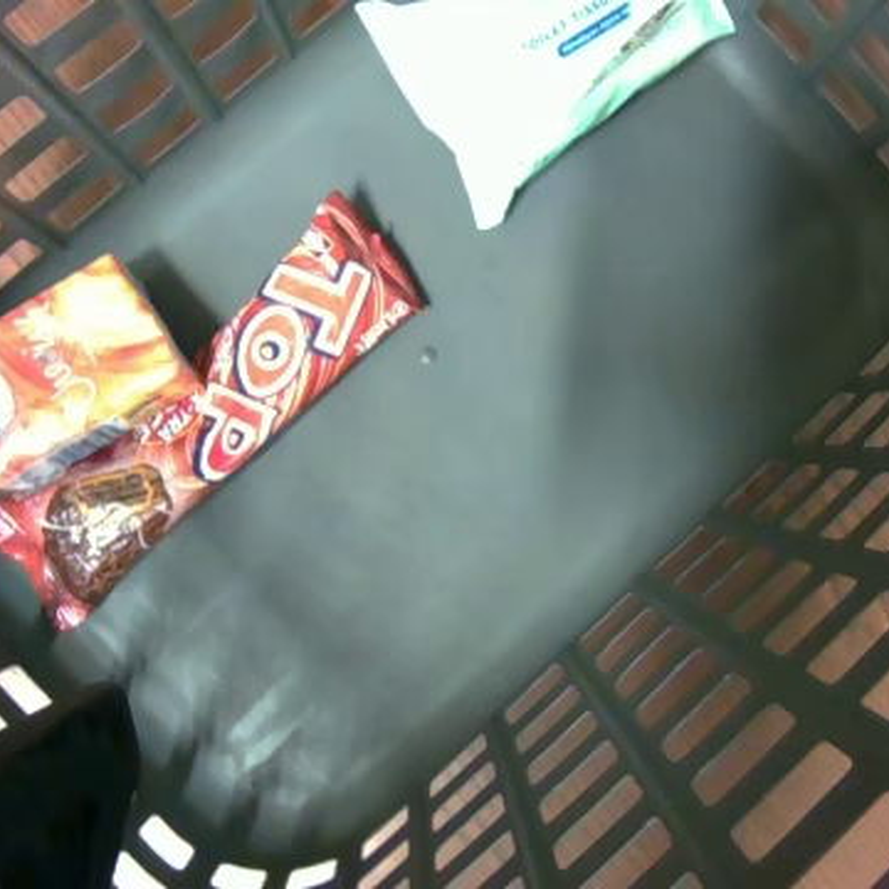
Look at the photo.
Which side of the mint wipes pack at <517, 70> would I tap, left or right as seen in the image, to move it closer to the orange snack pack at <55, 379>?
Right.

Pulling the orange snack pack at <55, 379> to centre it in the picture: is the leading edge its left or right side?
Right.

